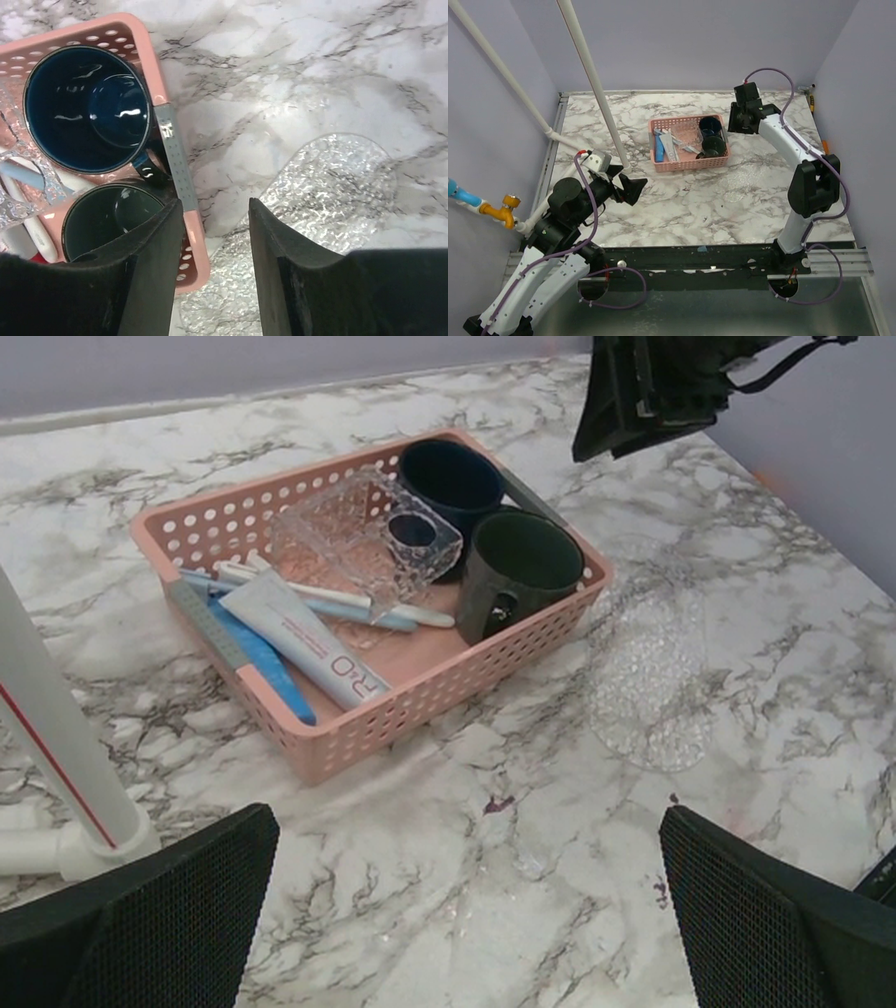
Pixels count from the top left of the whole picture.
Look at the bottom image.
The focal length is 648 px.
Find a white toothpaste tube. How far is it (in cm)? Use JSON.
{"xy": [302, 638], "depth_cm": 46.3}
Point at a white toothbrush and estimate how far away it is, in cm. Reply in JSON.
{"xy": [318, 600], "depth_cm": 50.0}
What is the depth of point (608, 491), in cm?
72.3
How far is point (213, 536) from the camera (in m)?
0.471
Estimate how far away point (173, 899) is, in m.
0.103
